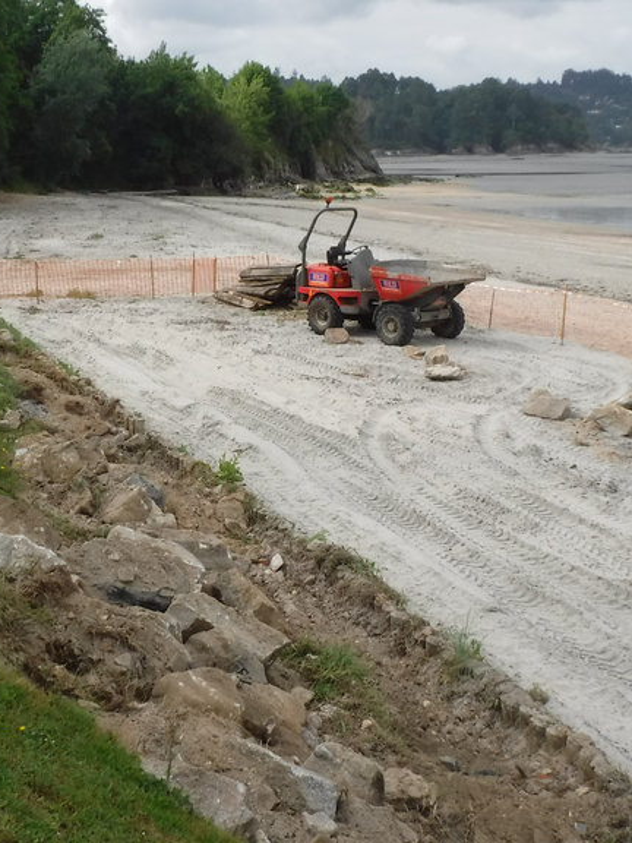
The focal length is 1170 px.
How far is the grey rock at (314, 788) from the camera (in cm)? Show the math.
Edge pixels: (289, 772), (339, 796)
Physical size ~ 29.3 cm
Apparent size = sqrt((339 - 289)**2 + (796 - 772)**2) = 55 px
Distance from the camera = focal length * physical size / apparent size = 1170 * 29.3 / 55 = 623.3 cm
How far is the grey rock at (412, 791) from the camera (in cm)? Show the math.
Edge pixels: (381, 782), (435, 795)
Physical size ~ 32.9 cm
Apparent size = sqrt((435 - 381)**2 + (795 - 782)**2) = 56 px
Distance from the camera = focal length * physical size / apparent size = 1170 * 32.9 / 56 = 687.4 cm
